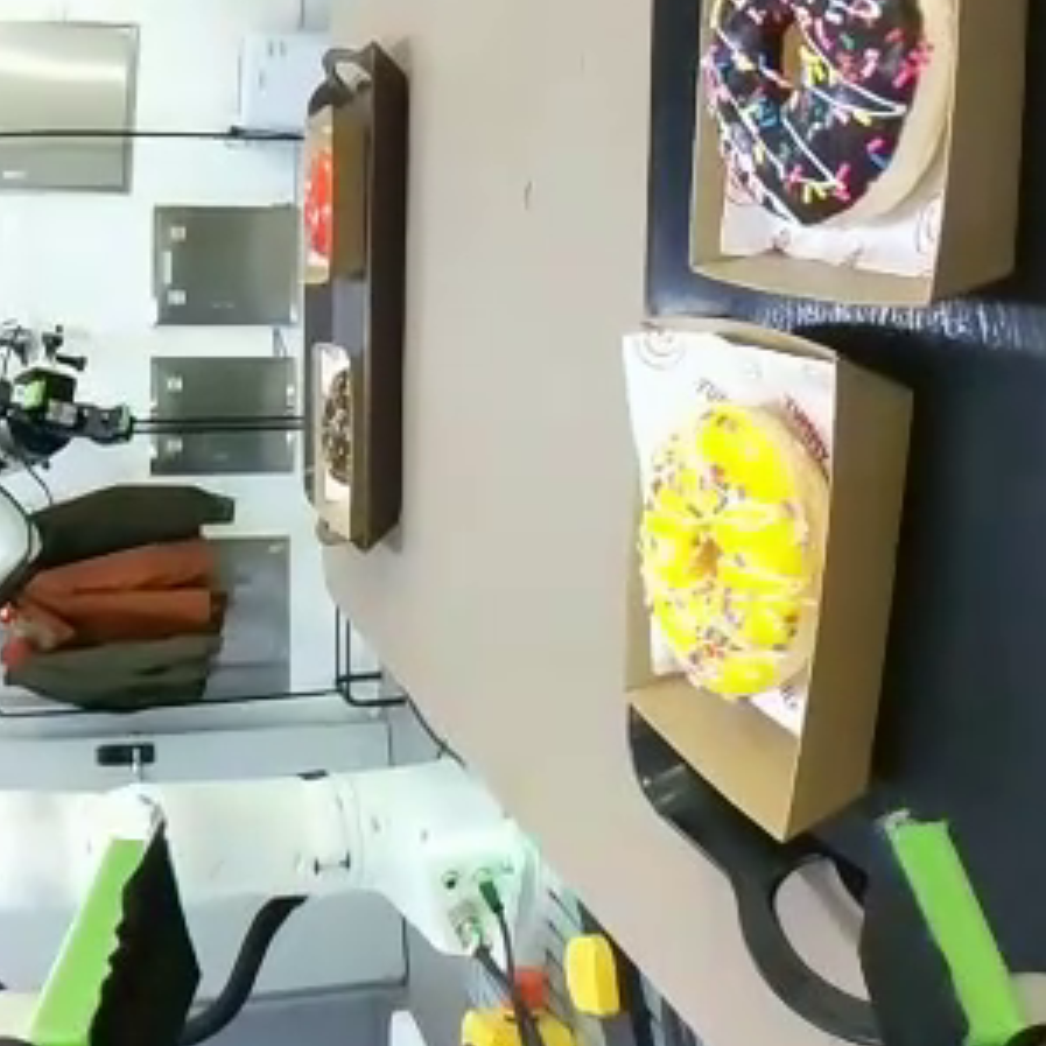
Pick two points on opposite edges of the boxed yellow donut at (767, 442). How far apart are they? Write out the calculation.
True size ≈ 15.4 cm
Opposite edges: (766, 330), (766, 830)
Size in the image = 830 - 330 = 500 px
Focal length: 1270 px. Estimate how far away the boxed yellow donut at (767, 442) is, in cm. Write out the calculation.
Depth = focal length × true size / size in the image = 1270 × 15.4 / 500 = 39.1 cm
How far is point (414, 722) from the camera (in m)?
4.359
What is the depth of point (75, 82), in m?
3.979
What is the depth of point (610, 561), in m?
0.584
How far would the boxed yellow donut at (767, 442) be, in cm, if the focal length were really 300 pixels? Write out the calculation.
Depth = focal length × true size / size in the image = 300 × 15.4 / 500 = 9.2 cm
